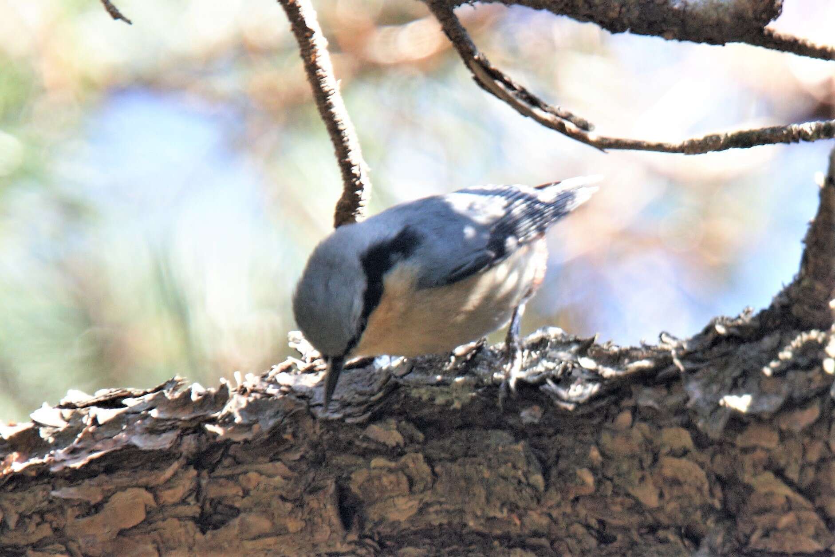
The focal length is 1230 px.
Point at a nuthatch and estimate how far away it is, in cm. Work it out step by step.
Location: (431, 272)
Edge pixels: (301, 327), (596, 190)
Apparent size = √((596 − 301)² + (327 − 190)²) = 325 px
Real size ≈ 11.0 cm
Depth = focal length × real size ÷ apparent size = 1230 × 11.0 ÷ 325 = 41.6 cm
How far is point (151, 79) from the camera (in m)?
0.462
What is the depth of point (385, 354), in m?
0.410
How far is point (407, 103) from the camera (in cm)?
50.1
